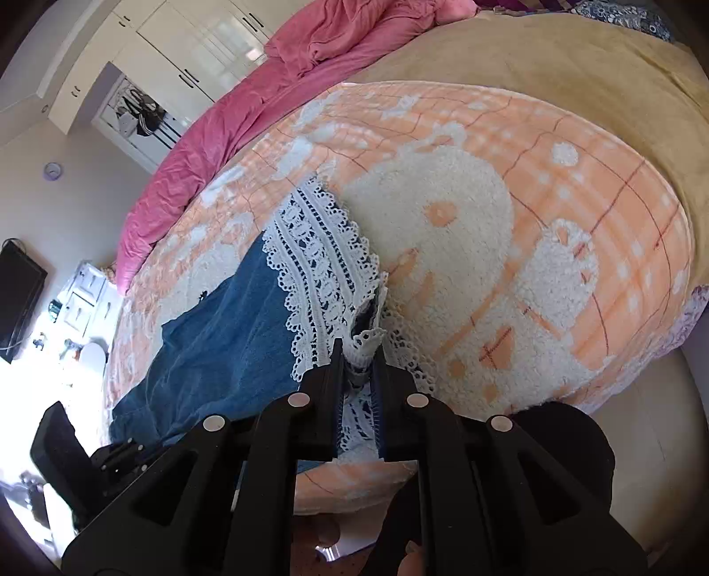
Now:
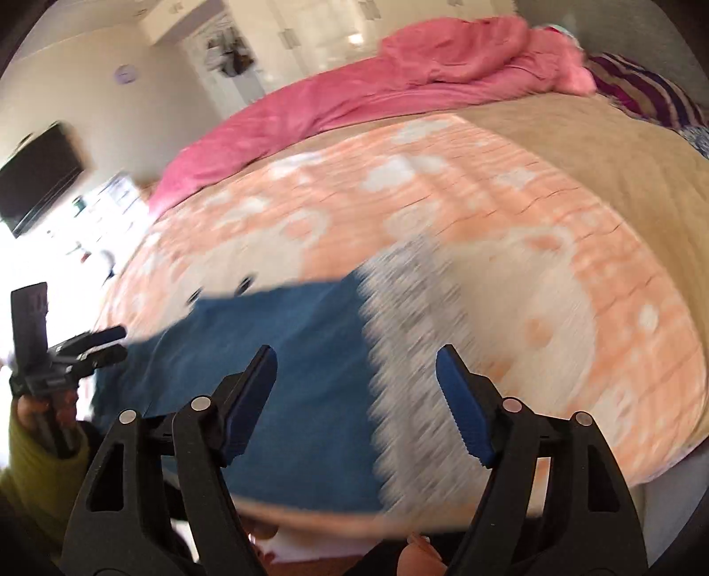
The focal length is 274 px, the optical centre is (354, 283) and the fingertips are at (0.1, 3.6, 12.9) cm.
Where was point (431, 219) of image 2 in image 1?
[331, 173]
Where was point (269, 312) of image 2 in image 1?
[217, 307]
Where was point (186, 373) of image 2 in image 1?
[173, 390]
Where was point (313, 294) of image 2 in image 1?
[236, 272]
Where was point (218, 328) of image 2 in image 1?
[185, 341]
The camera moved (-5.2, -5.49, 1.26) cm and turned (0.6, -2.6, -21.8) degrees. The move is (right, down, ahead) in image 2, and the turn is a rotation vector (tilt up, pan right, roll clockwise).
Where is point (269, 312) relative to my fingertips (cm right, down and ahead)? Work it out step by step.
Match in image 1: (217, 307)
Lens distortion: small
With the camera's turn undone = (217, 307) rotated by (-0.6, 2.6, 21.8) degrees = (232, 260)
Shift in y = 260 − 312 = -52 px
Pixels from centre = 260 − 283 = -23 px
Depth = (focal length × move down − pixels from centre × move ahead) ÷ shift = (274 × (-5.49) − (-23) × 1.26) ÷ (-52) = (-1504.26 − (-28.98)) ÷ (-52) = -1475.28 ÷ (-52) = 28.4 cm
Right of the camera ≈ -9.1 cm
Down from the camera ≈ 3.1 cm
Offset = (right, down, depth) − fingertips = (-9.1, 3.1, 28.4) − (0.1, 3.6, 12.9) = (-9.2, -0.5, 15.5) cm
Between the fingers? no
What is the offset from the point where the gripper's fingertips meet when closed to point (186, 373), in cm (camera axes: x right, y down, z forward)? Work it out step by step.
Match in image 1: (173, 390)
Lens distortion: too large to triangulate
Depth by eye ≈ 25.4 cm
Right of the camera ≈ -19.0 cm
Down from the camera ≈ 10.2 cm
Offset = (right, down, depth) − fingertips = (-19.0, 10.2, 25.4) − (0.1, 3.6, 12.9) = (-19.1, 6.6, 12.5) cm
Between the fingers? no
